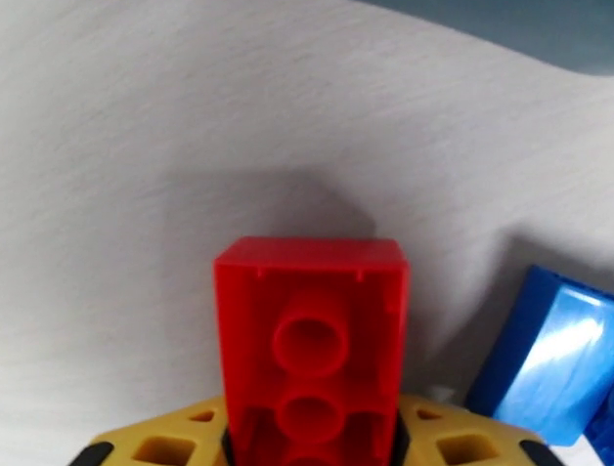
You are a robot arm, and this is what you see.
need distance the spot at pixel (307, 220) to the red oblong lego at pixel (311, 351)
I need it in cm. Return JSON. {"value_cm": 2.9}
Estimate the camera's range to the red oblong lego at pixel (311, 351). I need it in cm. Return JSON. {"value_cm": 6.6}
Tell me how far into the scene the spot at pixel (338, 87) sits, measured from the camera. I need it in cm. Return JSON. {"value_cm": 7.8}
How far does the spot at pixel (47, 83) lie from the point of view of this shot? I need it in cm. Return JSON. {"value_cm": 8.3}
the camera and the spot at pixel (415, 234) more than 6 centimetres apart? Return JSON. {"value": true}
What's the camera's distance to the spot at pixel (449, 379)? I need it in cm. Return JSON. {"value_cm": 8.8}
